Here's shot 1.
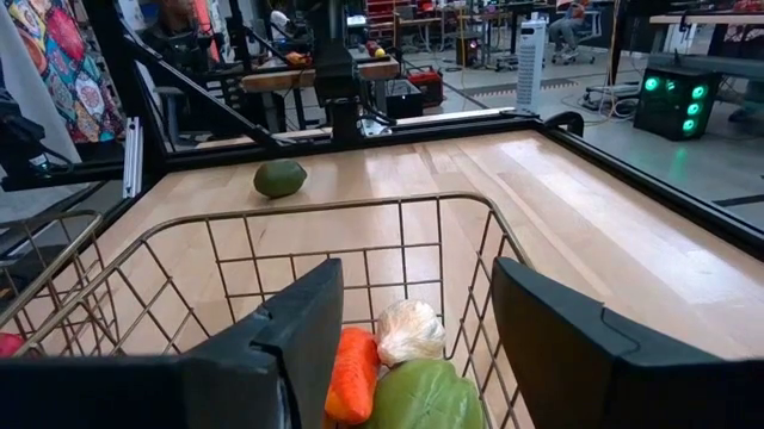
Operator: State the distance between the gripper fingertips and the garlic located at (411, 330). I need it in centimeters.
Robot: 12.3 cm
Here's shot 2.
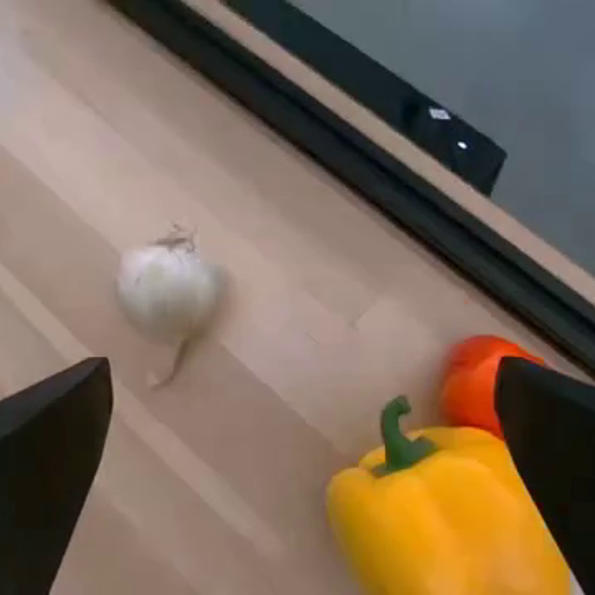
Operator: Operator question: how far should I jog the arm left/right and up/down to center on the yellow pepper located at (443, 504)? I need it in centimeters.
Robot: 5.4 cm right / 7.2 cm down
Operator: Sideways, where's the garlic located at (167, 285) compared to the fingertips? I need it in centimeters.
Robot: 4.6 cm left
